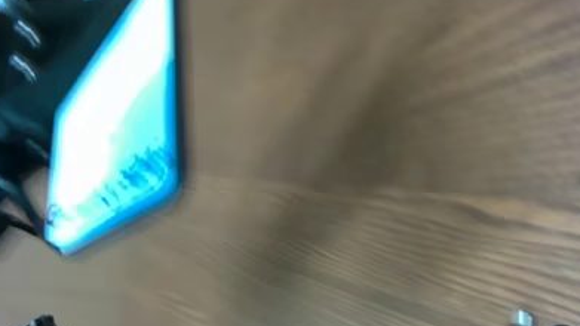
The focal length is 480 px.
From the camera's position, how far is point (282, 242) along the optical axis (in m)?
0.45

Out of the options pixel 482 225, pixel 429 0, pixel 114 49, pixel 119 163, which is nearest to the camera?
pixel 119 163

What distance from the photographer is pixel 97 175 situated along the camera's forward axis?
177mm

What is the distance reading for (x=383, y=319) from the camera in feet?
1.07

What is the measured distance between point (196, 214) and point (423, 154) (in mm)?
384

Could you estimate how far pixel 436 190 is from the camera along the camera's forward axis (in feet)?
1.02

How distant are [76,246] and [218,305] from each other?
383 mm

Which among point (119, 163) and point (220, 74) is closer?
point (119, 163)

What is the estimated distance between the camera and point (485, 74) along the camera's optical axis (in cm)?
29.7

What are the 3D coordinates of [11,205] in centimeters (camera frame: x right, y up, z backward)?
(-15.1, -2.3, -26.5)

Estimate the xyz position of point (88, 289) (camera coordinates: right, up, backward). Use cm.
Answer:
(-35.1, -22.2, -84.9)

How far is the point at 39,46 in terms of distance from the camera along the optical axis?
21.3cm

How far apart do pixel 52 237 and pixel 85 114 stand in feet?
0.17

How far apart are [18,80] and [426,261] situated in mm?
244

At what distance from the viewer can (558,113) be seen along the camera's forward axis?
0.825 ft

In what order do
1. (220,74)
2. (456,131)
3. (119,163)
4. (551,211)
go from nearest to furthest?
(119,163) → (551,211) → (456,131) → (220,74)

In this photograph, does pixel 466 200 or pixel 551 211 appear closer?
pixel 551 211

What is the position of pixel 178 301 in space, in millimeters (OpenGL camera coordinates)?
(-145, -182, -632)

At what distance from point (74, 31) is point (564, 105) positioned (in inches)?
9.51

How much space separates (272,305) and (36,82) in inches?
12.11

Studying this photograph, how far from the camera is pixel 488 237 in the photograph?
0.27 m

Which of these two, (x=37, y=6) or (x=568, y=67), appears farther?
(x=568, y=67)

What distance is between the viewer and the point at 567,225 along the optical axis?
23.5 cm
